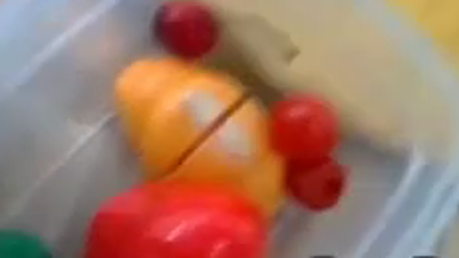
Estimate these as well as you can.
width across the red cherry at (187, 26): 0.022 meters
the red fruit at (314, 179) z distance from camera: 0.239 meters
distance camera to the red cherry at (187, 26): 0.229 meters
